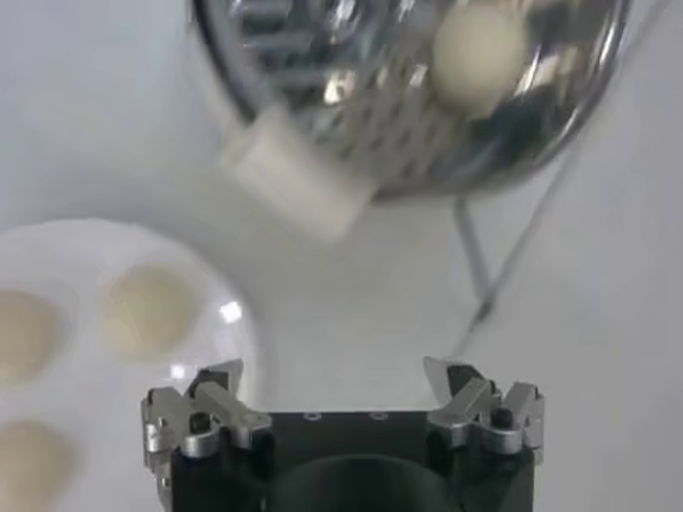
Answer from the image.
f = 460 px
Prompt: What's the camera depth reading for the steamer near (387, 132)? (in mm)
Response: 343

Prompt: Distance to the surface at (128, 269) exceeds distance to the surface at (360, 458) by how much? (in mm)
Response: 273

Prompt: What's the distance from my viewpoint to the surface at (351, 287)? (in mm)
Response: 509

Prompt: Is the surface at (10, 106) farther from the camera than the surface at (252, 408)? True or false?
Response: false

Prompt: is the surface at (635, 297) more distant from the lens than the surface at (294, 391)
True or false?
Response: true

Prompt: Estimate the distance that separates the steamer near (387, 132) and the surface at (635, 297). (in mm)
Response: 525

